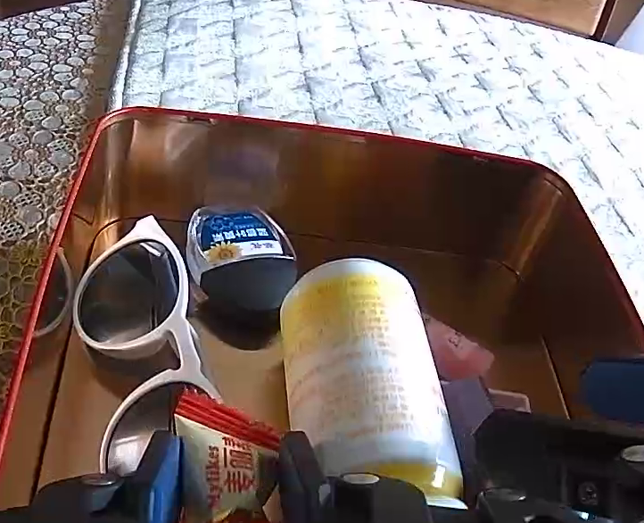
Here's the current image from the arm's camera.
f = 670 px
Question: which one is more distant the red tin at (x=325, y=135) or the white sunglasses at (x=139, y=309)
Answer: The red tin, it's more distant.

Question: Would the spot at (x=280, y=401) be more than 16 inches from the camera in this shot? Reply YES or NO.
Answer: NO

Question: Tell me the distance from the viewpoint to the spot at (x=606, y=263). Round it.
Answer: Around 9 inches.

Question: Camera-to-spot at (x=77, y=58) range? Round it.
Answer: Somewhere near 15 inches.

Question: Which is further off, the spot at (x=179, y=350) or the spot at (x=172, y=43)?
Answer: That's the spot at (x=172, y=43).

